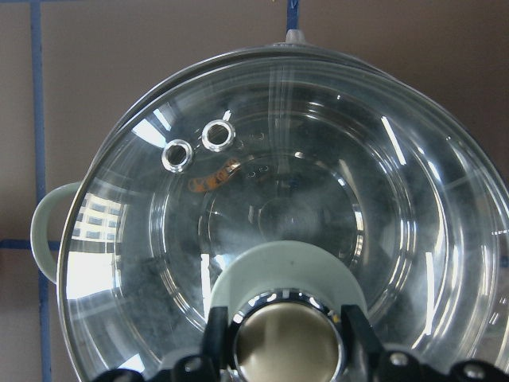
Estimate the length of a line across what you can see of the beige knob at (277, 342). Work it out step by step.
Actual size: about 3.7 cm
Edges: (236, 342), (338, 342)
Size in the image = 338 - 236 = 102 px
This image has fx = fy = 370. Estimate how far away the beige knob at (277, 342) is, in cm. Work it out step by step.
Distance from the camera = focal length * actual size / size in the image = 370 * 3.7 / 102 = 13.4 cm
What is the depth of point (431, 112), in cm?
18.3
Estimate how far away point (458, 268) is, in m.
0.205
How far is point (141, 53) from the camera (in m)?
0.338
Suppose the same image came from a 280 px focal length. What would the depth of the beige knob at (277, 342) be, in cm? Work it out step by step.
Distance from the camera = focal length * actual size / size in the image = 280 * 3.7 / 102 = 10.2 cm
